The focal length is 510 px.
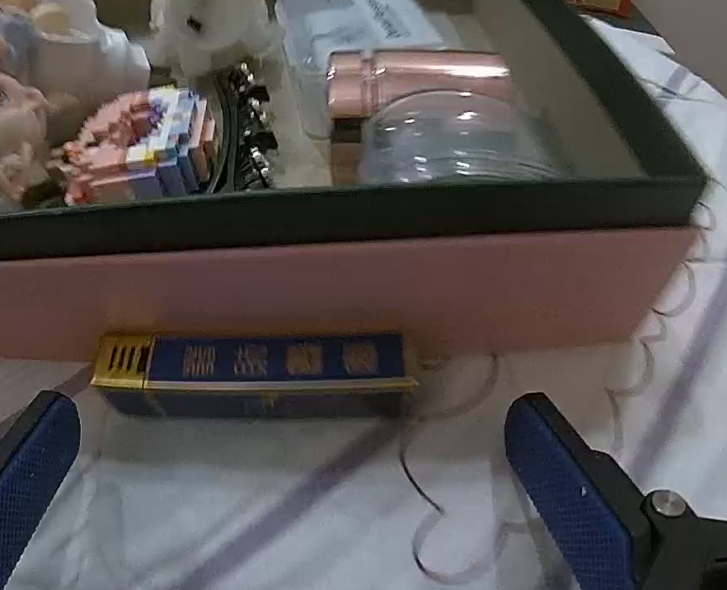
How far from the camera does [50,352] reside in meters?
0.125

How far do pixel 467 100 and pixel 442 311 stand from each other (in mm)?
55

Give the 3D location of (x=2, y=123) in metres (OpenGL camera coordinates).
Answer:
(-0.118, 0.056, -0.131)

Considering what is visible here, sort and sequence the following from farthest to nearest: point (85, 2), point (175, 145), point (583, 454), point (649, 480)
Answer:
point (85, 2), point (175, 145), point (649, 480), point (583, 454)

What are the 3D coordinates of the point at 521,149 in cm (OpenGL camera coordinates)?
(4.0, 3.5, -11.8)

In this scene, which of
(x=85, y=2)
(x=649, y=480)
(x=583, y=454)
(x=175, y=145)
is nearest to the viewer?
(x=583, y=454)

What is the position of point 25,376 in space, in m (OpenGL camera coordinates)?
(-0.100, -0.027, -0.127)

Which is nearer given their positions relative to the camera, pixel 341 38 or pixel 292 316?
pixel 292 316

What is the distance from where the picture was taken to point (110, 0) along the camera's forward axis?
24.1 centimetres

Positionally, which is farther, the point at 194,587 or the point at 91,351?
the point at 91,351

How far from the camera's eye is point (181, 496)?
0.111m

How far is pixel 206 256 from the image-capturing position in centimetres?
9.6

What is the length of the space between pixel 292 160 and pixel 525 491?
13.1 centimetres

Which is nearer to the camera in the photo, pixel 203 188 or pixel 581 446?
pixel 581 446

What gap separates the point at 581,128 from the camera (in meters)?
0.145

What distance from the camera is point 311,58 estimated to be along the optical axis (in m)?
0.167

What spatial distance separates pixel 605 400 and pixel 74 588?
5.60 inches

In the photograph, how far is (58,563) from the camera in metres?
0.097

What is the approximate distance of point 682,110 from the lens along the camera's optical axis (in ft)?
0.655

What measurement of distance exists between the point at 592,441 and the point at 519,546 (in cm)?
3.3

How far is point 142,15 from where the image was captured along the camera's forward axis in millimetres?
251

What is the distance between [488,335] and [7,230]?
115 millimetres
